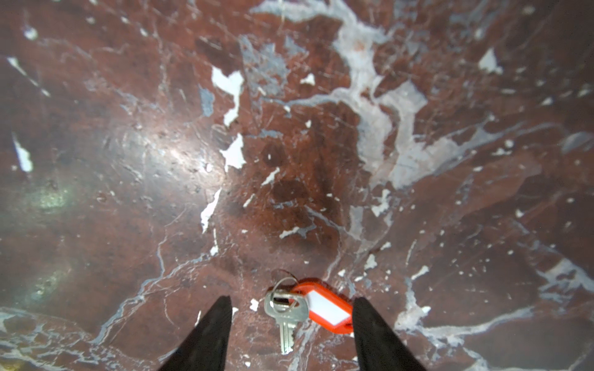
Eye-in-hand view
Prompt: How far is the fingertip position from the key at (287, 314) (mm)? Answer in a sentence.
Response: The key at (287, 314) lies roughly 28 millimeters from the fingertips.

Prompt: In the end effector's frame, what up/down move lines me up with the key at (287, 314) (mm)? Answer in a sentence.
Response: For the arm to point straight at the key at (287, 314), its up/down shift in gripper coordinates is 25 millimeters down.

